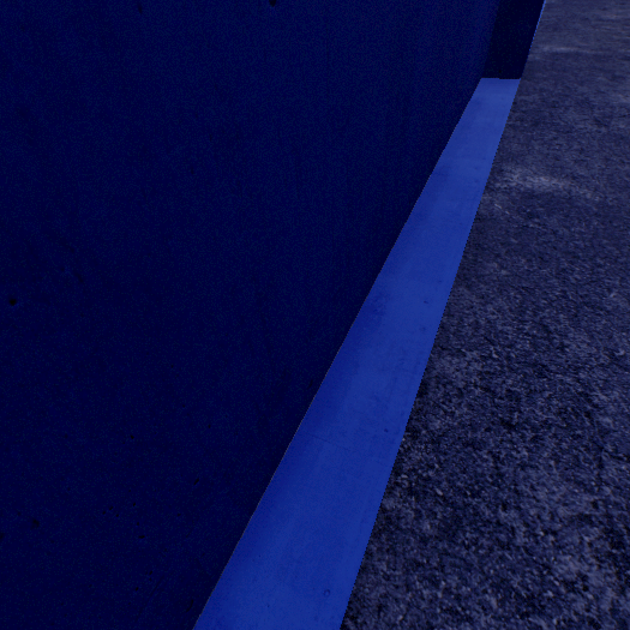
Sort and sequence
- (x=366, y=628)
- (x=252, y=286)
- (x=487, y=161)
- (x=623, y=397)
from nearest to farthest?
(x=252, y=286)
(x=366, y=628)
(x=623, y=397)
(x=487, y=161)

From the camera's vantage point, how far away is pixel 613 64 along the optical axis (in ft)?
19.6

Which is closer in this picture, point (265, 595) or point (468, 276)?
point (265, 595)

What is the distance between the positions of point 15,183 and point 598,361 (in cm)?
268

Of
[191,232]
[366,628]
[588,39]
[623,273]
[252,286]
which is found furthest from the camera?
[588,39]

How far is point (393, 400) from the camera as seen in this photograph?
81.1 inches

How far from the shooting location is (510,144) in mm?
4301

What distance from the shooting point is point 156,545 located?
101 cm

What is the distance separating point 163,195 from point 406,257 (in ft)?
7.91

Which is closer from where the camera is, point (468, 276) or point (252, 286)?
point (252, 286)

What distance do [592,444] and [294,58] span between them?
2.09 meters

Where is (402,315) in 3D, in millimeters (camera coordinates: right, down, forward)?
(560, 9, 2511)

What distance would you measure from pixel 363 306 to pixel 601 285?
1615 mm

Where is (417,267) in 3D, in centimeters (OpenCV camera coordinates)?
(73, -34, 285)

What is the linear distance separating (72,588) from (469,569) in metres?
1.45

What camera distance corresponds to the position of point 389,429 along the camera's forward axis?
1.94 metres

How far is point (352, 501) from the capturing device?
1695 mm

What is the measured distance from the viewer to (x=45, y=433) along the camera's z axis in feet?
2.01

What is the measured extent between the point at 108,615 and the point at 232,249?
961mm

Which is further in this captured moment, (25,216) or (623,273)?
(623,273)

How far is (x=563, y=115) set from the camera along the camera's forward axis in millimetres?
4754

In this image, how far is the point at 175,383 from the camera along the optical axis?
0.91 metres

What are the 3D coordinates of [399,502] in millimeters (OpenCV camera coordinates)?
(381, 860, 1727)
